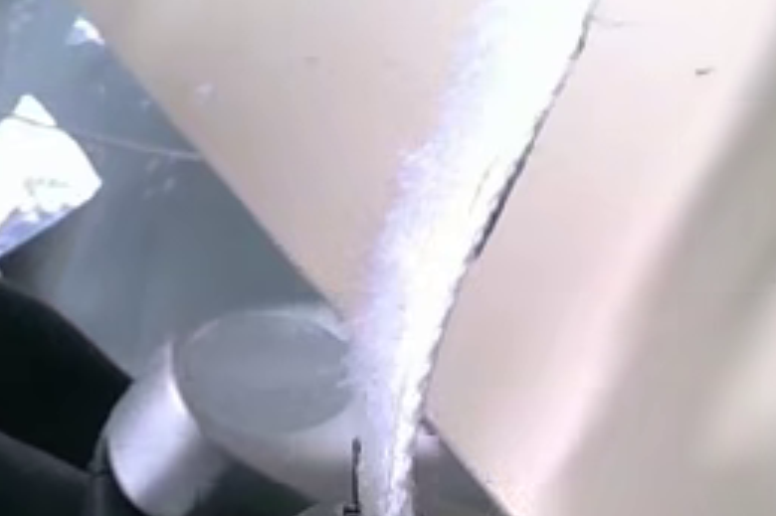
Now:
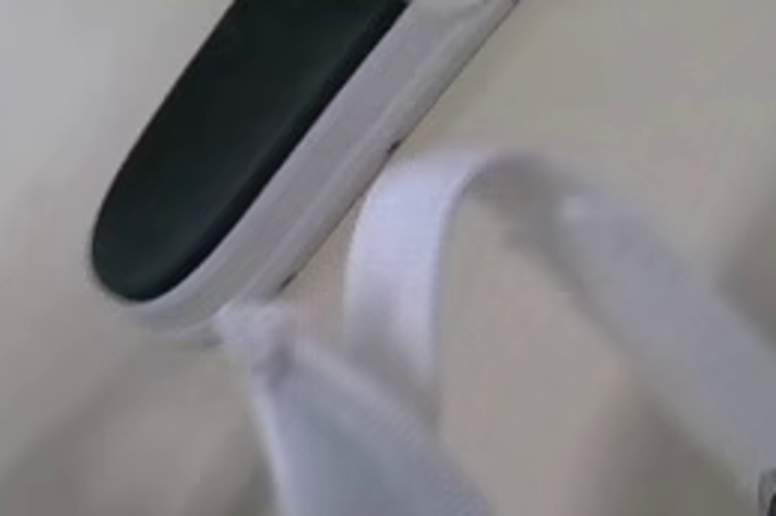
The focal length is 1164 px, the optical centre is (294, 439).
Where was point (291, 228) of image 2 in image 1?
out of view
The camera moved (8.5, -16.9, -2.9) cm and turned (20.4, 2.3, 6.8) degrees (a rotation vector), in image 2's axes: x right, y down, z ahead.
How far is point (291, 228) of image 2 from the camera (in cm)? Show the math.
Match in image 1: out of view, so can't triangulate
Estimated depth ≈ 29.1 cm
